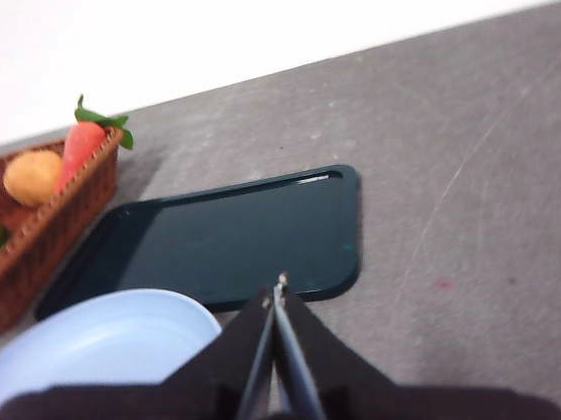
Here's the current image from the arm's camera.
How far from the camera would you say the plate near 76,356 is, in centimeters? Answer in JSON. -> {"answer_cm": 32.4}
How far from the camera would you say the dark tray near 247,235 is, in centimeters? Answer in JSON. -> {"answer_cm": 38.1}
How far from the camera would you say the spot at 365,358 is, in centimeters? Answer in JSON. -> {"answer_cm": 25.4}
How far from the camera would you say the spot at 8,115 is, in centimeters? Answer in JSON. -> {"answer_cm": 85.8}
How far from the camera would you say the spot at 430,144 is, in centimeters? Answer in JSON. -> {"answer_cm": 42.1}
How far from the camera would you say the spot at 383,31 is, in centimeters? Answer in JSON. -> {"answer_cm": 70.2}
